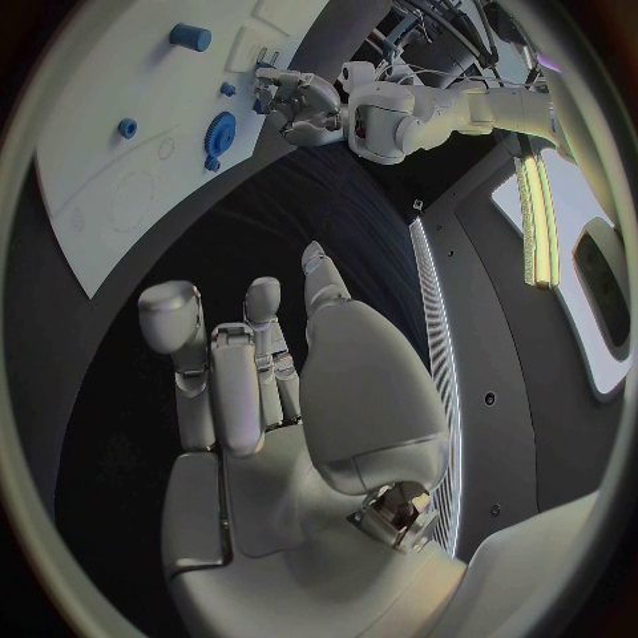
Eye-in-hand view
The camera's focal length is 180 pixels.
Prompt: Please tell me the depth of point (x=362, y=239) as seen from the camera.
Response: Depth: 1.474 m.

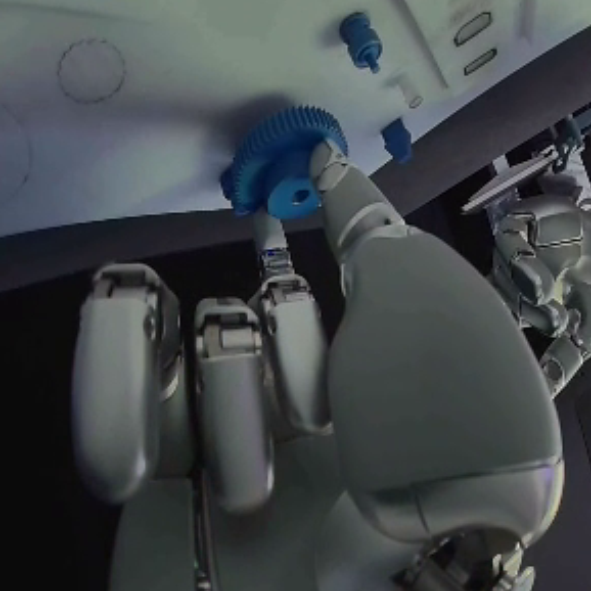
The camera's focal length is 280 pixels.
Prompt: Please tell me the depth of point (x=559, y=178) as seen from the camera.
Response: Depth: 1.039 m.

